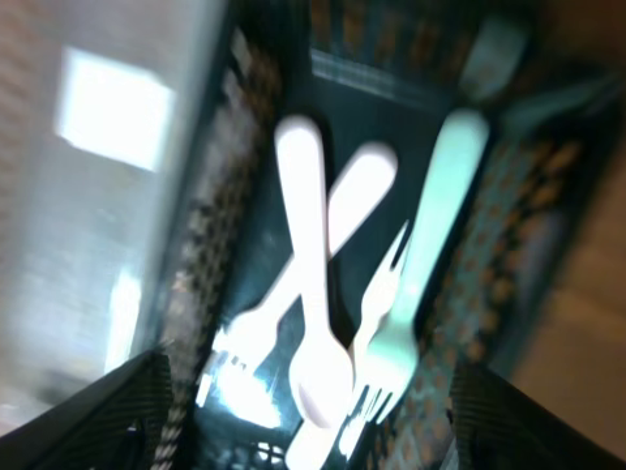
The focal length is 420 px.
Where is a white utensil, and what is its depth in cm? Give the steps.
Position in the image: (321, 364)
Edge pixels: (289, 118), (327, 426)
Size in pixels = sqrt((327 - 289)**2 + (426 - 118)**2) = 310 px
True size ~ 16.8 cm
Distance = focal length * true size / size in pixels = 420 * 16.8 / 310 = 22.8 cm
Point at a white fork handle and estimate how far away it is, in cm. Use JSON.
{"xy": [361, 184], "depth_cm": 21.5}
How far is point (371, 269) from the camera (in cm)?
22.7
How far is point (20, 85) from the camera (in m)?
0.23
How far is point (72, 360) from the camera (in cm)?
26.2
